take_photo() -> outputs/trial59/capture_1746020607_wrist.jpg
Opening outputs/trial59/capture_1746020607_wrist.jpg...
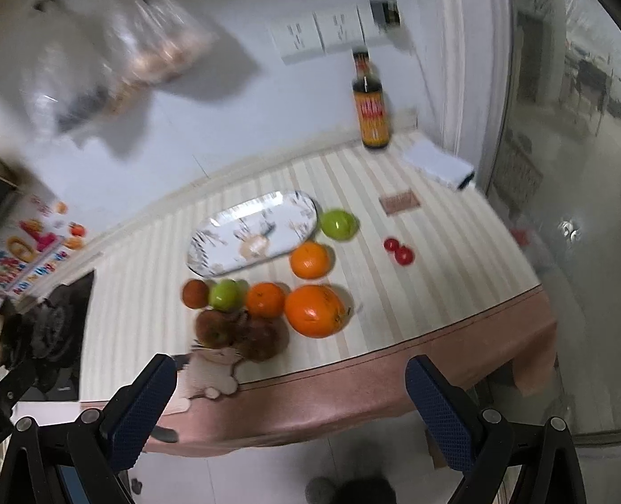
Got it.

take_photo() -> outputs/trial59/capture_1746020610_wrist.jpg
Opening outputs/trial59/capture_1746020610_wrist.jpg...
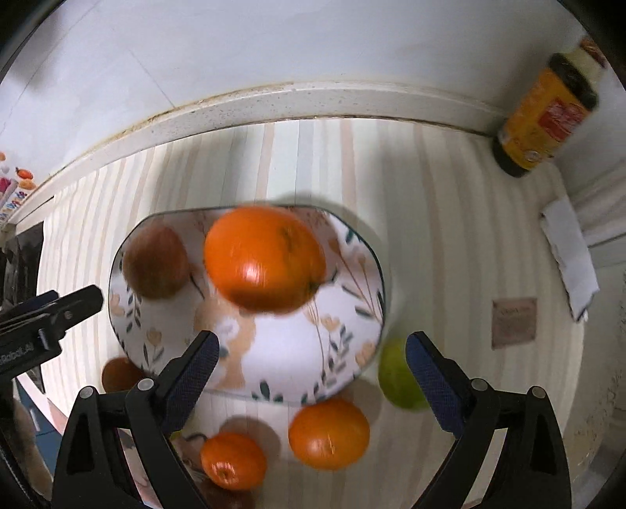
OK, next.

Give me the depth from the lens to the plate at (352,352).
Roughly 7.1 inches
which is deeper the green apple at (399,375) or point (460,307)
Point (460,307)
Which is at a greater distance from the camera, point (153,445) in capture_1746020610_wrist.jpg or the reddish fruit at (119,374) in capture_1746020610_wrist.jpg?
The reddish fruit at (119,374) in capture_1746020610_wrist.jpg
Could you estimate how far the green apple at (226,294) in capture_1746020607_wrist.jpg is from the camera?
Roughly 16.9 inches
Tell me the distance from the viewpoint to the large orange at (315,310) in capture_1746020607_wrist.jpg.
Roughly 14.2 inches
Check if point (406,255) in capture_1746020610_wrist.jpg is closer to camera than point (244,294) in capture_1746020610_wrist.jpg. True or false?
False
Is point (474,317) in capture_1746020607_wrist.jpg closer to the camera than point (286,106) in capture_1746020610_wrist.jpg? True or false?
False
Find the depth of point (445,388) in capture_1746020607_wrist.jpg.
Roughly 3.1 inches
